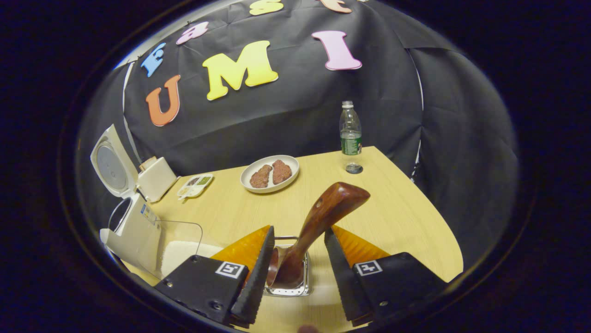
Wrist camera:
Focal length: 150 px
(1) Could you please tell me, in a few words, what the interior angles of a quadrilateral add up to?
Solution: 360 degrees
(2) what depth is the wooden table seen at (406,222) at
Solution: Roughly 21.5 cm.
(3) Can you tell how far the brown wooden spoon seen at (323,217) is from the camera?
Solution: Roughly 10.0 cm.
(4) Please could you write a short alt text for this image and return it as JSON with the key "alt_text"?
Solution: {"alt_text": "Fisheye view of a gripper at a wooden table set with food and kitchen items, with colorful letters on a black backdrop"}
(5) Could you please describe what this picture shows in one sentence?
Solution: A two-fingered gripper is at a light wooden table with a dark wooden utensil between its fingers, while a plate of brown food, a bottle and a white appliance sit nearby in front of a black cloth with colorful letters.
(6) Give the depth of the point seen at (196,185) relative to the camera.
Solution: Roughly 50.6 cm.
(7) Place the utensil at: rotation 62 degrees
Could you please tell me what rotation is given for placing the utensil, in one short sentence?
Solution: The rotation given is 62 degrees.
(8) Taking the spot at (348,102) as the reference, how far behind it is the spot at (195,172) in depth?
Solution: Roughly 36.2 cm.
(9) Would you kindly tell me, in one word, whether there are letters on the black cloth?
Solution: Yes
